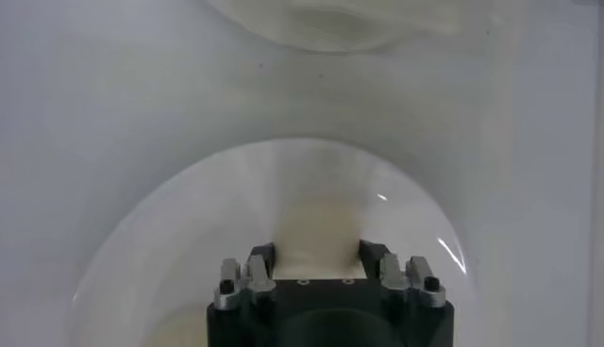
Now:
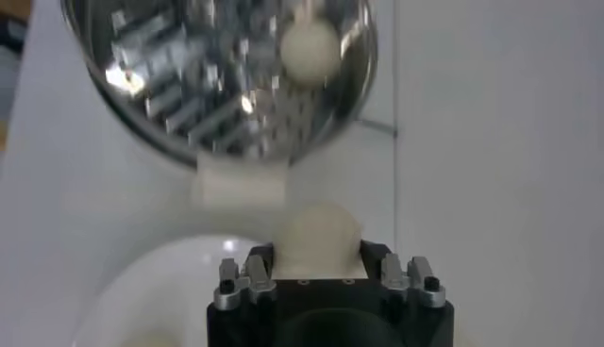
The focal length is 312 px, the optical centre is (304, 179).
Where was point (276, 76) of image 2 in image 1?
out of view
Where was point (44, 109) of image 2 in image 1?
out of view
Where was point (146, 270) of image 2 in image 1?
[191, 201]
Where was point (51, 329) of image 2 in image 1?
[33, 296]
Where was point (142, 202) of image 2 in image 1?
[182, 80]
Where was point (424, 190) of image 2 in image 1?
out of view
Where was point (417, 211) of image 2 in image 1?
out of view
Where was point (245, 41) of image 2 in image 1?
out of view
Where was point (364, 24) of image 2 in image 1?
out of view
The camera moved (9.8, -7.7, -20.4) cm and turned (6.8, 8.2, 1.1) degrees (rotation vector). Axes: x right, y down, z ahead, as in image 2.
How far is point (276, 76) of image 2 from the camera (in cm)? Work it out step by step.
Same point in image 1: out of view, so can't triangulate
Estimated depth ≈ 37.4 cm
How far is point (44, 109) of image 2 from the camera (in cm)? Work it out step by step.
Same point in image 1: out of view, so can't triangulate
Estimated depth ≈ 40.5 cm
